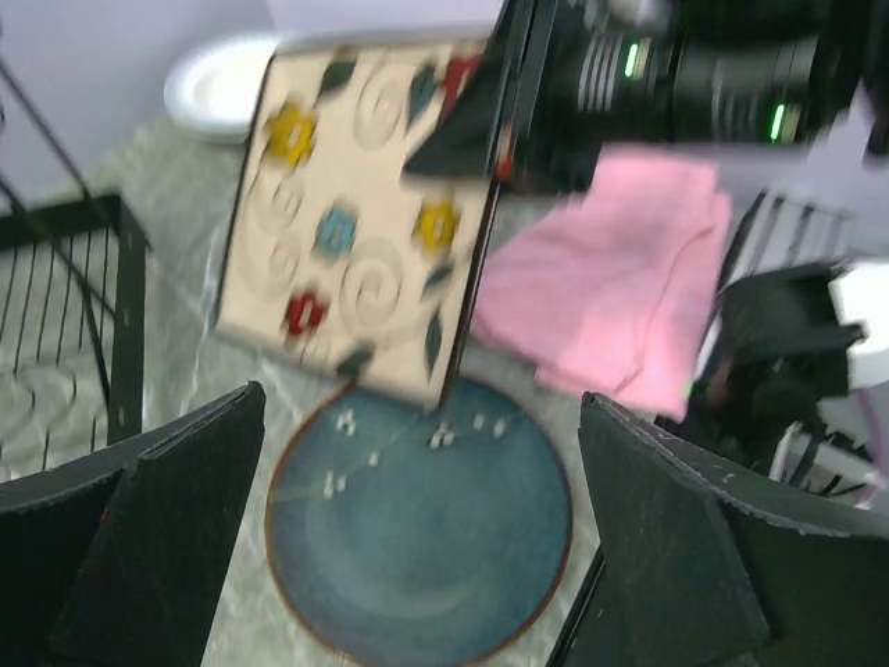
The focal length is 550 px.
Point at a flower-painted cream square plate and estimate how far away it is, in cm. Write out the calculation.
Location: (353, 257)
Opposite edges: (329, 372), (398, 42)
Size in the image = sqrt((398 - 329)^2 + (372 - 42)^2) = 337 px
Physical size ≈ 21.4 cm
Distance = focal length * physical size / size in the image = 550 * 21.4 / 337 = 34.9 cm
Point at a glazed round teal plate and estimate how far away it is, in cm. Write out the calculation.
Location: (418, 528)
Opposite edges: (266, 538), (571, 512)
Size in the image = sqrt((571 - 266)^2 + (538 - 512)^2) = 306 px
Physical size ≈ 20.9 cm
Distance = focal length * physical size / size in the image = 550 * 20.9 / 306 = 37.6 cm
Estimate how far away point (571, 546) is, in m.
0.39
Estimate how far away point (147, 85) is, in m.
0.69
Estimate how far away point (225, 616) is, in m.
0.37
